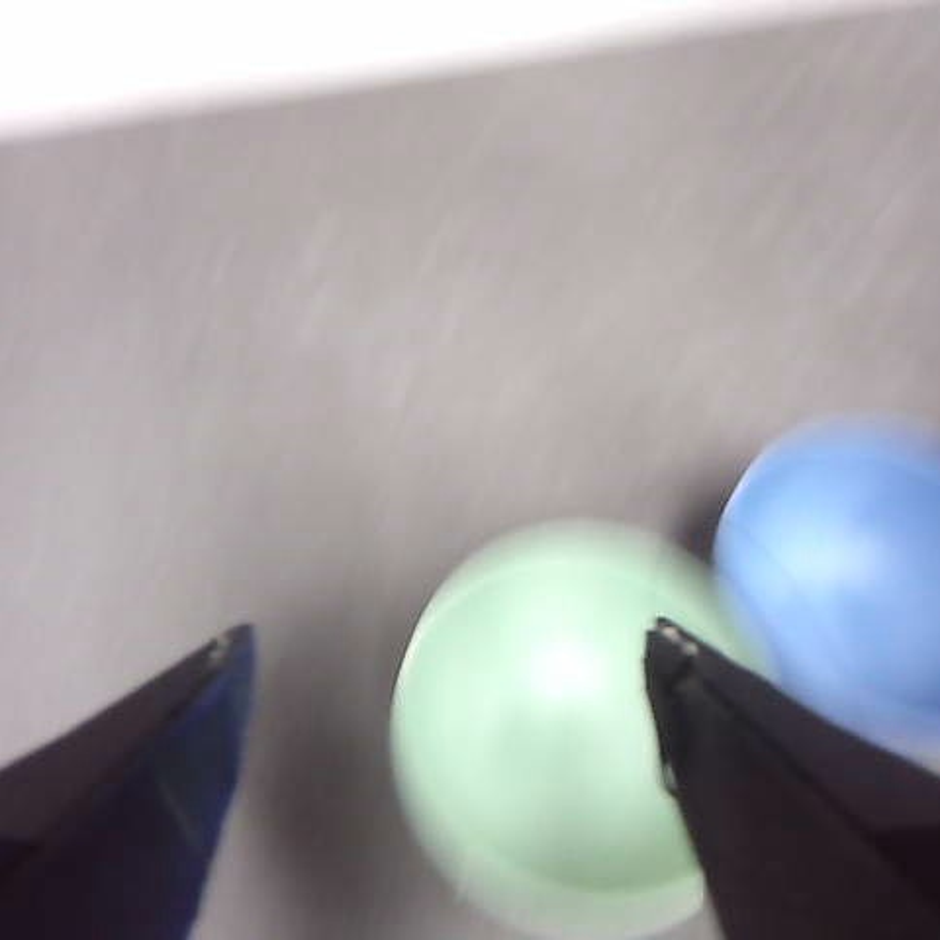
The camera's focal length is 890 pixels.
Would swinging the camera right bring the blue bowl at (882, 563) closer to the middle of the image?
yes
To move the blue bowl at (882, 563) toward the middle of the image, do I slide it right or left?
left
